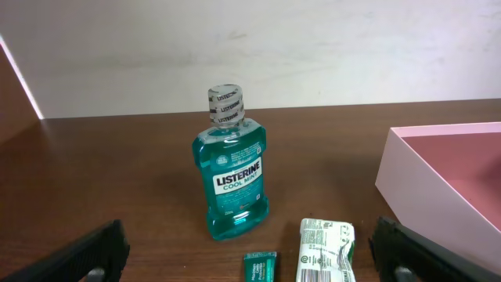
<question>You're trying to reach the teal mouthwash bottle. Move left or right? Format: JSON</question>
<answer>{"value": "left"}</answer>
